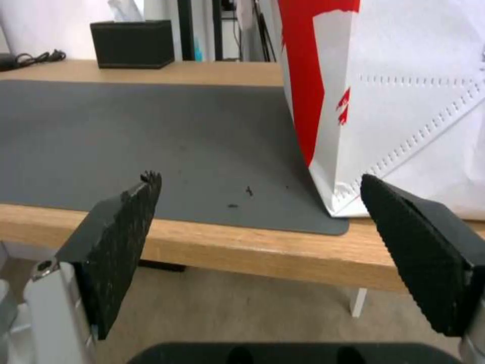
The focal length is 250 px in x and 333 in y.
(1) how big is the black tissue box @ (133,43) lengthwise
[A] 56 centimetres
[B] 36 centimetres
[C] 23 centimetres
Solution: [C]
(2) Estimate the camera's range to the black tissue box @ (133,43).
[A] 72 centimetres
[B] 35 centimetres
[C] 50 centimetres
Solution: [A]
